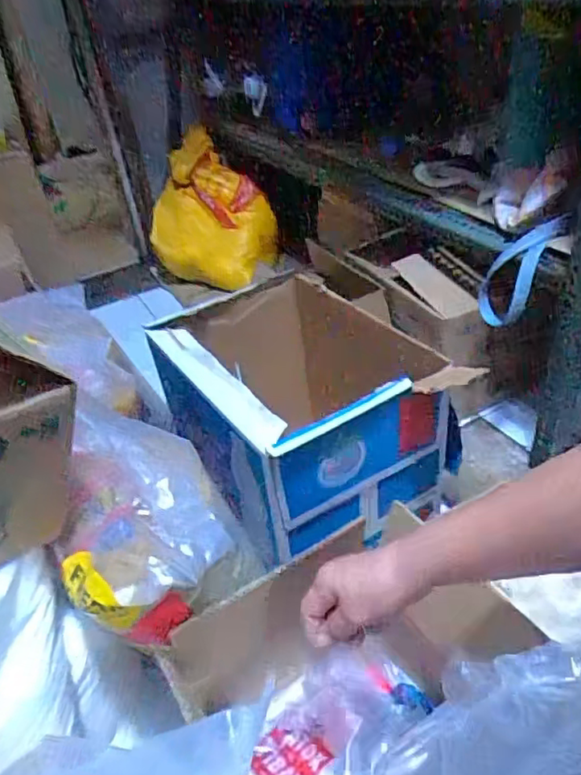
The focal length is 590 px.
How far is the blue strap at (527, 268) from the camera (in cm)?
91.0
